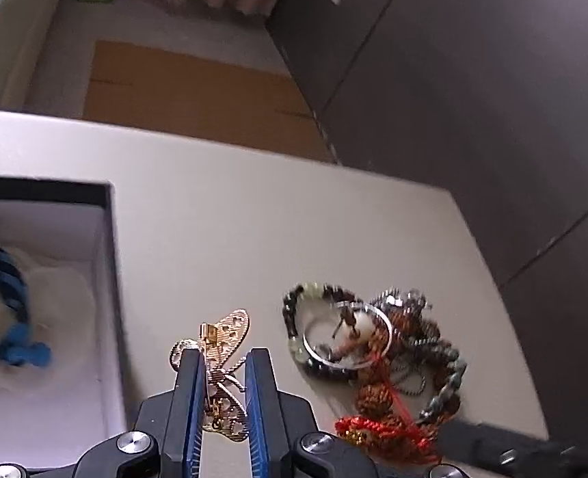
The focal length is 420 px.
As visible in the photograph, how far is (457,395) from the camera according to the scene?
233 mm

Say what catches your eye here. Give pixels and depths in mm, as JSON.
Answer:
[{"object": "table", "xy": [288, 229], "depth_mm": 272}, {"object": "gold butterfly", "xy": [221, 375], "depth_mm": 115}]

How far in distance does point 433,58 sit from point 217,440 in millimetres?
889

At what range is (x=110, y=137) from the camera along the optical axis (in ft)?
0.82

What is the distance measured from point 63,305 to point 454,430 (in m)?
0.18

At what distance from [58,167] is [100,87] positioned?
0.86 metres

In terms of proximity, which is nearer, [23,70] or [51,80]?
[23,70]

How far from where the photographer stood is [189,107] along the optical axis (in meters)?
1.02

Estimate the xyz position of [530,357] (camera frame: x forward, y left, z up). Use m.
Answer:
(0.606, -0.404, -0.189)

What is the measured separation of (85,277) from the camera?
0.591ft

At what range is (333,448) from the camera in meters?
0.08

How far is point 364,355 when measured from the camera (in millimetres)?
218

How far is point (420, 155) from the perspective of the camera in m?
0.87

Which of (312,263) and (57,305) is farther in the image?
(312,263)

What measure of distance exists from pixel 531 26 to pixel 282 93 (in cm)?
80.9

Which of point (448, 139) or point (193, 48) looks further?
point (193, 48)

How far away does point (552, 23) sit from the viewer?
57.5 centimetres

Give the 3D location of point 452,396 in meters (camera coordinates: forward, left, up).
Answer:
(0.230, -0.099, -0.093)
